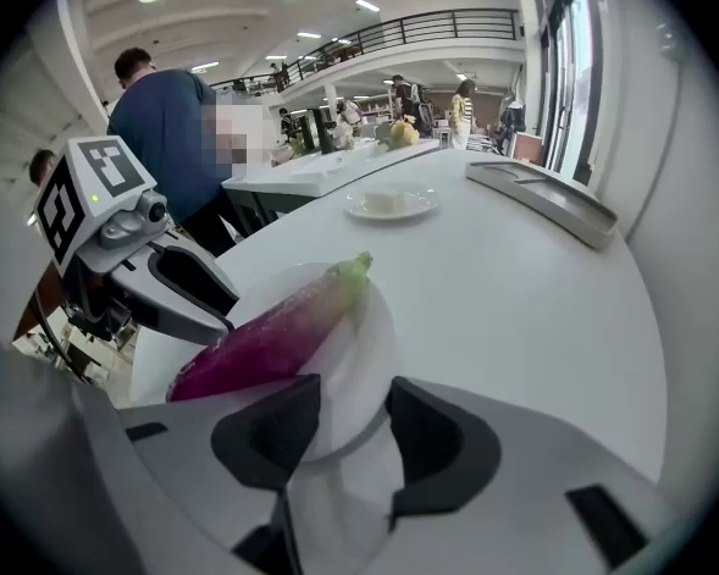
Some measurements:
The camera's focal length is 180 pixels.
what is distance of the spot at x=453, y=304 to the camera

About 15.0 cm.

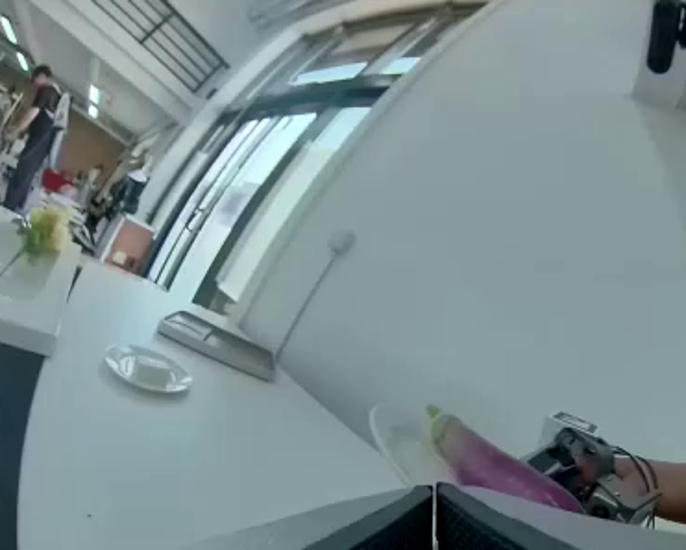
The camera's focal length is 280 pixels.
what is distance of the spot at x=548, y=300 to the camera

About 66.2 cm.

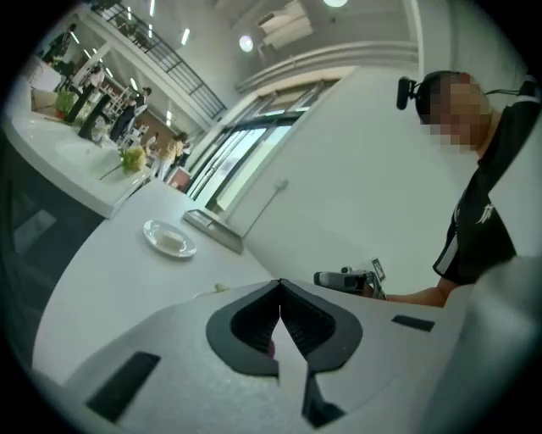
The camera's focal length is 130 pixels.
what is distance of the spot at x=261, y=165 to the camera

About 118.7 cm.

